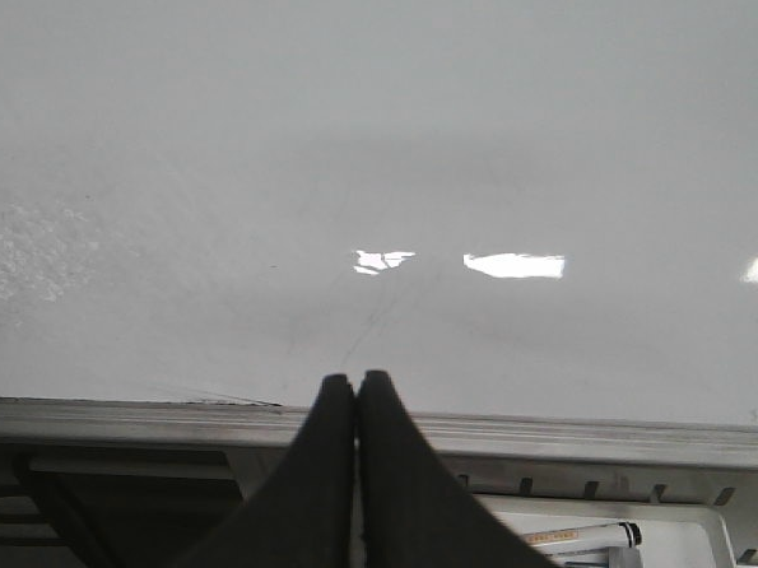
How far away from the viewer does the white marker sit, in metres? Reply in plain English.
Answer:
I'd estimate 0.398m.
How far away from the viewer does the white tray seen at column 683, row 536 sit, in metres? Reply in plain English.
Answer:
I'd estimate 0.397m.
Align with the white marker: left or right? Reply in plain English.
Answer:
The answer is right.
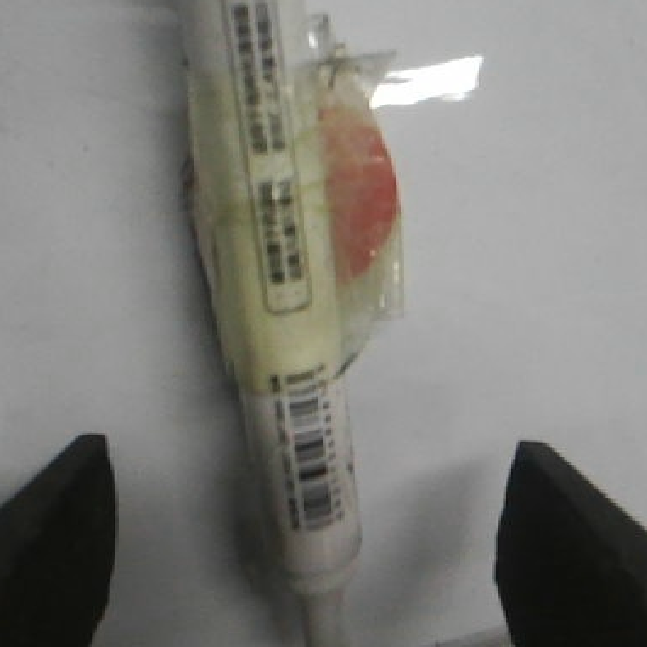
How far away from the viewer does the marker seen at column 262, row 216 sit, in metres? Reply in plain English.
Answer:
I'd estimate 0.098m.
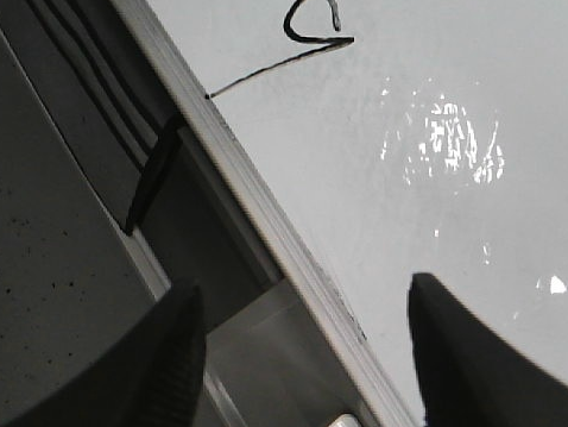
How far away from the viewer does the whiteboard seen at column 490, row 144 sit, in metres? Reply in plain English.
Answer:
I'd estimate 0.305m.
